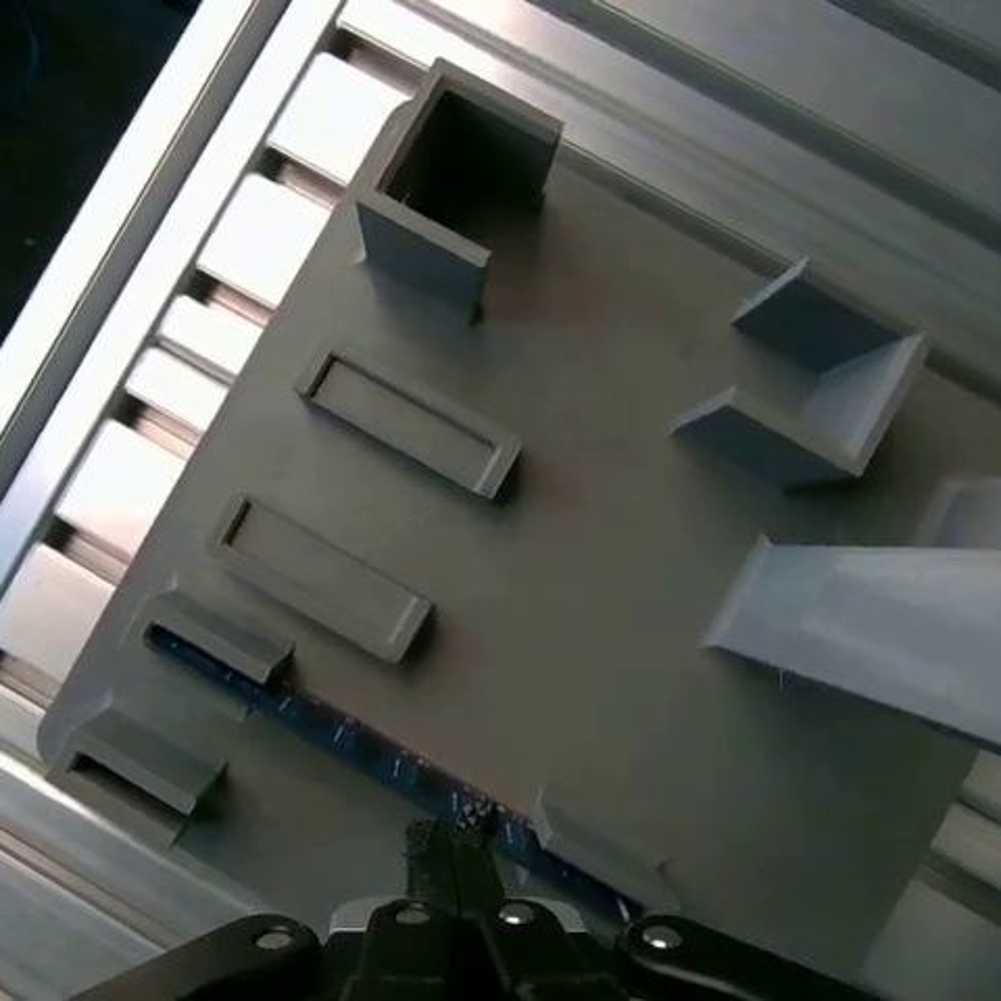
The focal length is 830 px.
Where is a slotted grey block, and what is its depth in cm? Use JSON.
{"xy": [472, 147], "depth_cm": 20.1}
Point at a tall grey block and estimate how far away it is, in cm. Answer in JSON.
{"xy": [941, 635], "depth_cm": 12.5}
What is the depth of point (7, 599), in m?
0.228
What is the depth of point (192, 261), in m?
0.230
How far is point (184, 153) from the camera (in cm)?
23.1
